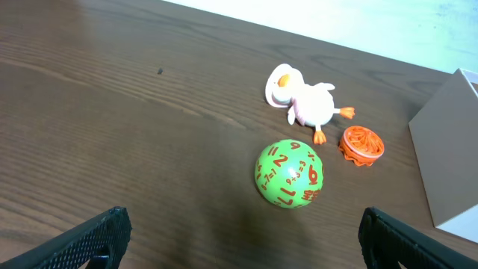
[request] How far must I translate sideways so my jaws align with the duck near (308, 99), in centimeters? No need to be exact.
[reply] 9 cm right, approximately.
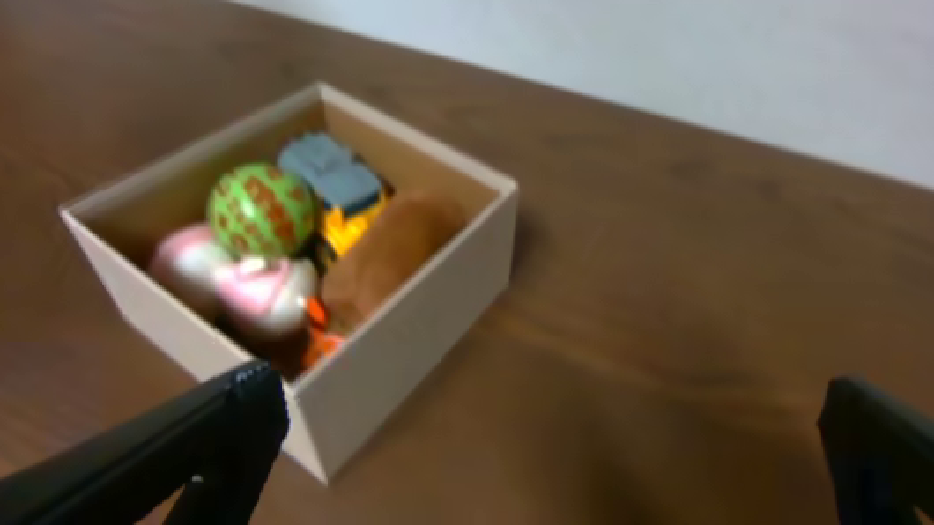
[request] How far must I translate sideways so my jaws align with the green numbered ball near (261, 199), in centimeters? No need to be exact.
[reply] 18 cm left, approximately.
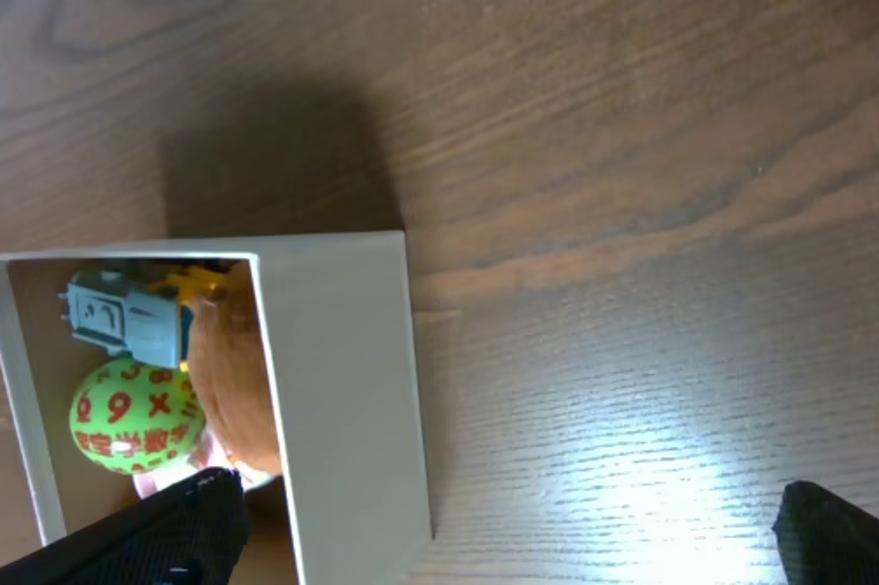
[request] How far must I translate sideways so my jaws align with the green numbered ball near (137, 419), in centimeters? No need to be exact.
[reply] 19 cm left, approximately.
